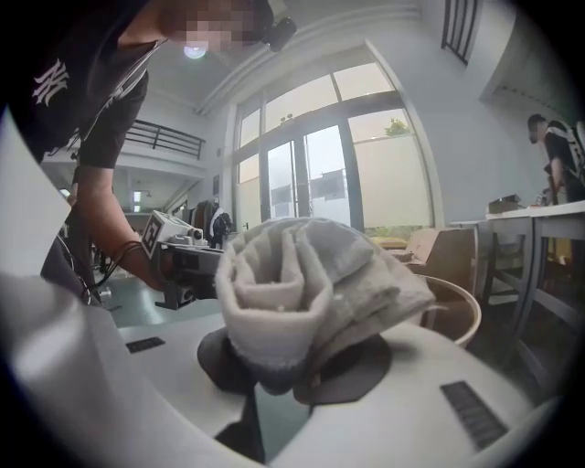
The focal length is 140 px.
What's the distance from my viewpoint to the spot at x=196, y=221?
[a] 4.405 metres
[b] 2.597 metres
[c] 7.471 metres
[b]
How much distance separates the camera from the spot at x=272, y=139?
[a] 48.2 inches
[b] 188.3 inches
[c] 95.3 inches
[c]
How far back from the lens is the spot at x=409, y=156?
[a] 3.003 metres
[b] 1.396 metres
[b]
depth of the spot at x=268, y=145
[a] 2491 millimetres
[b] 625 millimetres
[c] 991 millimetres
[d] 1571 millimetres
[a]
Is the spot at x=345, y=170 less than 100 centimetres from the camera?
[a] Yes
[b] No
[b]
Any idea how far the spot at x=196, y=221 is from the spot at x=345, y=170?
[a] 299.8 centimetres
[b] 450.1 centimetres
[a]
